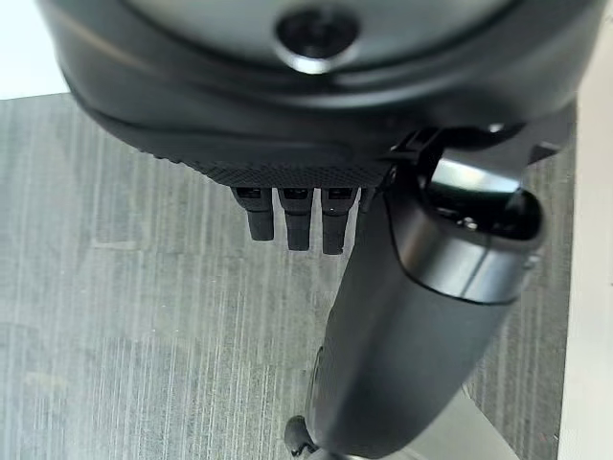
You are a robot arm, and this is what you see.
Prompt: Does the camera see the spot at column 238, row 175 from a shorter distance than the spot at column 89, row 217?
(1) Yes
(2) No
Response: 1

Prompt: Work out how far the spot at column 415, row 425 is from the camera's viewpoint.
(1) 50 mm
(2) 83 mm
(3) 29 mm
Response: 2

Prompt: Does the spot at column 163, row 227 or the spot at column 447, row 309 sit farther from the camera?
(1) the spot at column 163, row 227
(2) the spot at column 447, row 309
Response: 1

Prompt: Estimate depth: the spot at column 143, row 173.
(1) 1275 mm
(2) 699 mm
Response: 2

